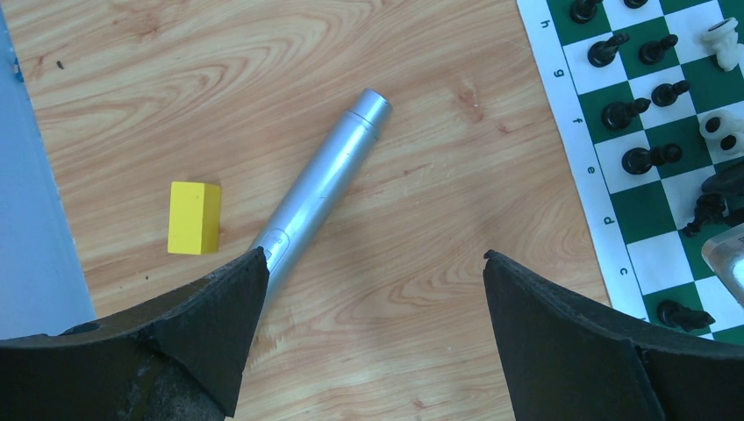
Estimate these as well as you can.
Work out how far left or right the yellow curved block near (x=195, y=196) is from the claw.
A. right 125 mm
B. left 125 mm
B

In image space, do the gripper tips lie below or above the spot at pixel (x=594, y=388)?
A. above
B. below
A

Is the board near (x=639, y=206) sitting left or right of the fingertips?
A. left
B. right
B

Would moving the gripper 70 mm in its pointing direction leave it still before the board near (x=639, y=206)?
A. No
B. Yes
B

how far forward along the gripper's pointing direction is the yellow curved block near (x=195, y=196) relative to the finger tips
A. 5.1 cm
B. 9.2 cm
B

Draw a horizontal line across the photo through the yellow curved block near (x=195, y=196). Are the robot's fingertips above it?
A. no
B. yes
A

